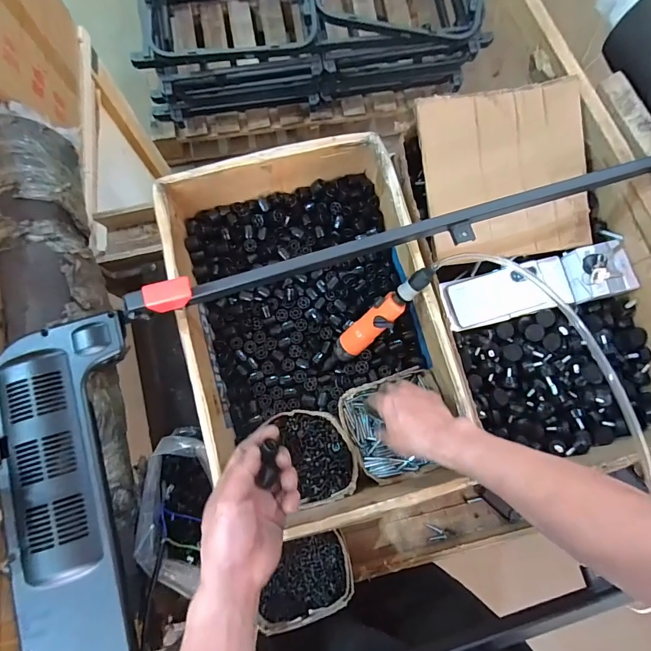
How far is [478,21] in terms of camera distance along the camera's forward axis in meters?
1.207

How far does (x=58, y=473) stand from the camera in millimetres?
460

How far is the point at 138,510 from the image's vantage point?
0.549m

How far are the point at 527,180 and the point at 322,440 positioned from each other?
1.714ft

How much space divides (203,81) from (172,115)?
0.516 feet

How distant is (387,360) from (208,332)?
0.291 metres

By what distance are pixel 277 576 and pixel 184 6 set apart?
182.2 cm

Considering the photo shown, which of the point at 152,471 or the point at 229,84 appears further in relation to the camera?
the point at 229,84

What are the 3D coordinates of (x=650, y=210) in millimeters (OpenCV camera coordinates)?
(472, -167, 590)

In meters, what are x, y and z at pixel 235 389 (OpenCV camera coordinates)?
(-0.144, 0.103, 0.649)

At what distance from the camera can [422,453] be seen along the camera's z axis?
48.7 centimetres

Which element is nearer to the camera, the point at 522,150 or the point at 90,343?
the point at 90,343

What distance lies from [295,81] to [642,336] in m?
1.153

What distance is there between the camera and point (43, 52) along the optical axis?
69.3 cm

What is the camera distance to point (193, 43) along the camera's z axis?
4.697ft

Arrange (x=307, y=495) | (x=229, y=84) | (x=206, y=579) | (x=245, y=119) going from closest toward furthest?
(x=206, y=579) → (x=307, y=495) → (x=229, y=84) → (x=245, y=119)

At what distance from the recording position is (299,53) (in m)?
1.214

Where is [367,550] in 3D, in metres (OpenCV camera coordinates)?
(0.074, 0.389, 0.701)

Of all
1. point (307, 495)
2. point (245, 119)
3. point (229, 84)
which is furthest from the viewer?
point (245, 119)

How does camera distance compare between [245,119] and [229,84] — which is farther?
[245,119]

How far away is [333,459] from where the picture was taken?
61.8cm

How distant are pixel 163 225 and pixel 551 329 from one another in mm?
603

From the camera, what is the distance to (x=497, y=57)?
1.600 meters
